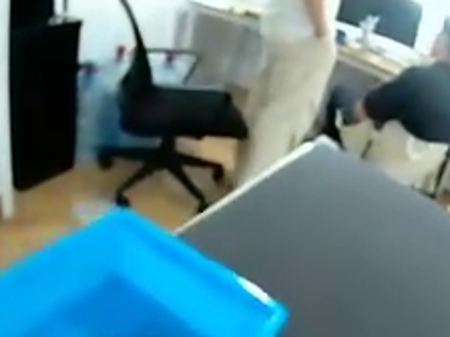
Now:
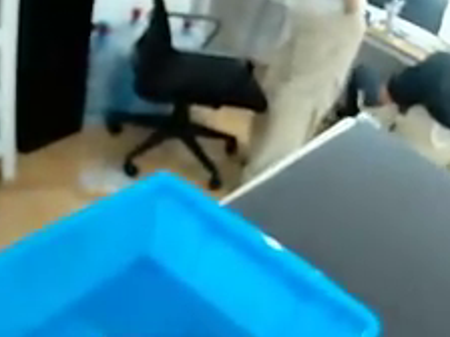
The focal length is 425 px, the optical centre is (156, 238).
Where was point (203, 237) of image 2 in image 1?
[159, 260]
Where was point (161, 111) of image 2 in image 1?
[149, 144]
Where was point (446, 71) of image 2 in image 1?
[420, 85]
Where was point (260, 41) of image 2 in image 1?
[242, 67]
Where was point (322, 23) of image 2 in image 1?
[293, 50]
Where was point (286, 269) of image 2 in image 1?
[218, 277]
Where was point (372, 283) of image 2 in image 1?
[314, 288]
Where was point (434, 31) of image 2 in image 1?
[410, 43]
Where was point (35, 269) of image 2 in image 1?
[32, 286]
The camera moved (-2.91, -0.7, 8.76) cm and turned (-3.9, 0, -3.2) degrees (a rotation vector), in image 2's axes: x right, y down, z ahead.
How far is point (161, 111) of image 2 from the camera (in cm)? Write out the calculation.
Same point in image 1: (149, 144)
Lens distortion: small
With the camera's turn undone = (149, 144) rotated by (3.9, 0, 3.2) degrees = (155, 113)
Parallax in x = 155 - 161 = -6 px, too small to triangulate
Depth ≈ 182.8 cm
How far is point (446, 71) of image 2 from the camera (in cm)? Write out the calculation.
Same point in image 1: (420, 85)
Lens distortion: too large to triangulate
Depth ≈ 115.2 cm
